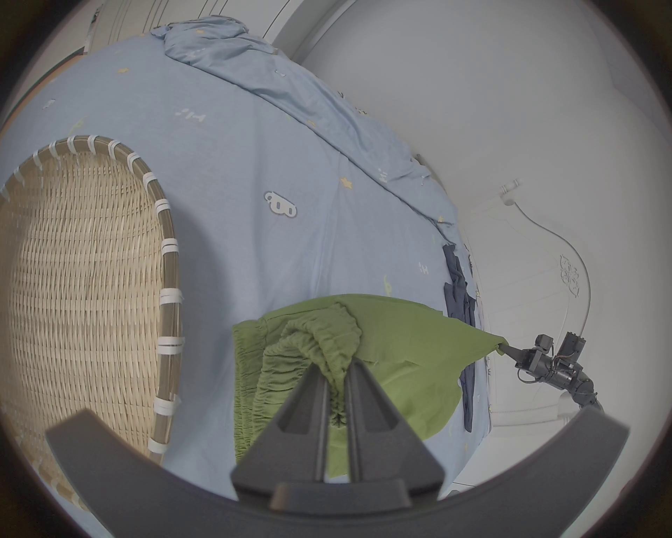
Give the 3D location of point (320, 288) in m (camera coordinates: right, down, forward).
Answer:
(-0.021, 0.026, 0.238)

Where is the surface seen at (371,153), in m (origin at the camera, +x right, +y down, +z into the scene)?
(0.100, -0.328, 0.454)

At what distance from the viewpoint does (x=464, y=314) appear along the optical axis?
579 millimetres

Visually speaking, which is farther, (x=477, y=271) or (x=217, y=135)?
(x=477, y=271)

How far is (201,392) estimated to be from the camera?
4.61 inches

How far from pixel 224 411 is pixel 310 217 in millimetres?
265

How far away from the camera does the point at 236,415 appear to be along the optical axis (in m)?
0.123

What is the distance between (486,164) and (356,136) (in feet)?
4.563

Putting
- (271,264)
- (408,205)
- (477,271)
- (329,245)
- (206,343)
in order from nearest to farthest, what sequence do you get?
(206,343)
(271,264)
(329,245)
(408,205)
(477,271)

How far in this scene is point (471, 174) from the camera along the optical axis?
1154mm

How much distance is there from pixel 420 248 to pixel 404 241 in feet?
0.331

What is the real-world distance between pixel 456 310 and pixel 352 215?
19.38 inches

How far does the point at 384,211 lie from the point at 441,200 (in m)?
0.451

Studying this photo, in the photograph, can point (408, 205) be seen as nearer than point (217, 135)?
No

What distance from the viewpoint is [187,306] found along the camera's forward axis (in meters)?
0.136

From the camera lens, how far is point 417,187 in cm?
57.2

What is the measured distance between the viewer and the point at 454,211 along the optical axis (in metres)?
0.822

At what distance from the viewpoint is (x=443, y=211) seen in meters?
0.699

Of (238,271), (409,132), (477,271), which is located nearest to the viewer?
(238,271)

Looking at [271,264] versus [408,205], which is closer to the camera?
[271,264]

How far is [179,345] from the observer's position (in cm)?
7.1

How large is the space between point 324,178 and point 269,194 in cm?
13.4

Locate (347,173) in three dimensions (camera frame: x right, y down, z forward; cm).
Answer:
(2.6, -22.1, 38.8)
